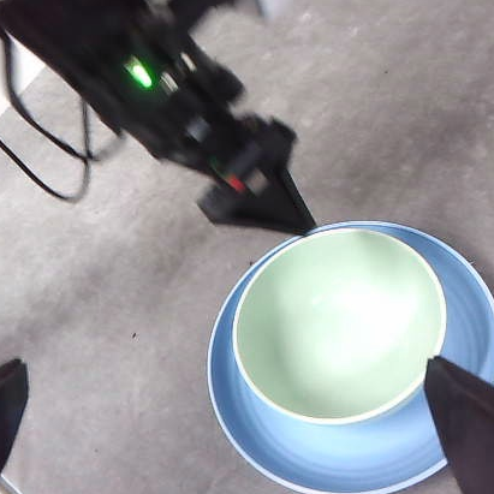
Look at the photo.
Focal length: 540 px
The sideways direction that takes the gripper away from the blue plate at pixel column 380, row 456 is left.
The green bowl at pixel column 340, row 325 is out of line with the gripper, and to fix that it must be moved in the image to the left.
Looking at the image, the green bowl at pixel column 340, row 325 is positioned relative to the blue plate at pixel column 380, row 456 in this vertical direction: up.
